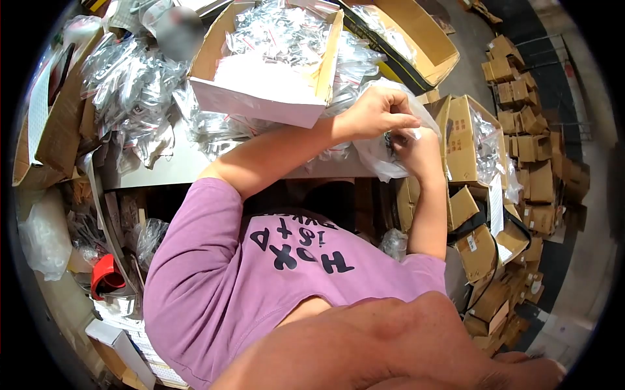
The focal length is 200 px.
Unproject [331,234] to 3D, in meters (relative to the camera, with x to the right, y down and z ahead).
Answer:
(0.024, 0.070, 0.333)

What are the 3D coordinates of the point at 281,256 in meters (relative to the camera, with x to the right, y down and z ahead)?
(-0.048, 0.086, 0.261)

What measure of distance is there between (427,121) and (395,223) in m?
0.455

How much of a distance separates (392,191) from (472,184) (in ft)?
1.000

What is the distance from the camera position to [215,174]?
0.257 metres

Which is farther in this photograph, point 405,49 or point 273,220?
point 405,49

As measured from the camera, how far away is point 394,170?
0.334 metres

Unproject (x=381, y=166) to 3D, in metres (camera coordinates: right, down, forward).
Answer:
(0.109, -0.045, 0.326)

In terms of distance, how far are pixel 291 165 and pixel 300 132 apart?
0.167 feet

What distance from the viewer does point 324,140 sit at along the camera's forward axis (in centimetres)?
27.2

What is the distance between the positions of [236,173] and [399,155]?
0.278 metres

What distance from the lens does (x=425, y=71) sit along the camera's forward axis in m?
0.423

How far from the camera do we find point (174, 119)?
305 millimetres

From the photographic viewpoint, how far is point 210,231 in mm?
202

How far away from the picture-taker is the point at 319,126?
0.263 m

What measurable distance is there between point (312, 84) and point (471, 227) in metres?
0.455

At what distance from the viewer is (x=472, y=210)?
0.383m

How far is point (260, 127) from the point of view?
29.7 cm

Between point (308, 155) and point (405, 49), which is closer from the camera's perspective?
point (308, 155)

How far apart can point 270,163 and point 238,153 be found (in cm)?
4.7
